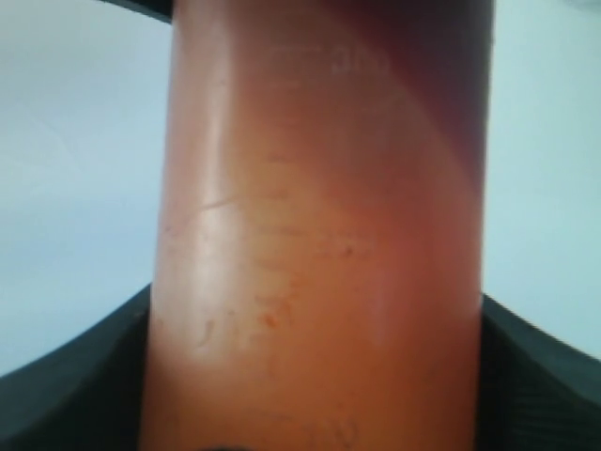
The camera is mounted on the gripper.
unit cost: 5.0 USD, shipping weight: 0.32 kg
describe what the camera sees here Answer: A blurry close-up of a reddish-orange translucent cylinder with faint markings, with dark parts at its lower sides and a pale bluish background.
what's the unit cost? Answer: 5.0 USD
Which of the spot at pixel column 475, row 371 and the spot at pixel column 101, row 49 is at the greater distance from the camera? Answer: the spot at pixel column 101, row 49
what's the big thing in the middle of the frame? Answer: a translucent orange-brown cylindrical container
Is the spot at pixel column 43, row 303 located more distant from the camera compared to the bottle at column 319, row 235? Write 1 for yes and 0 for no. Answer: 1
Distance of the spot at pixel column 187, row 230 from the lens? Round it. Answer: 8 cm
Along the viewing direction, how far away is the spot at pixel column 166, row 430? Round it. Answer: 9 cm
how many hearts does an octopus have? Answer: An octopus has three hearts.
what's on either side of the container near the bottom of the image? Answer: dark gripper-like parts
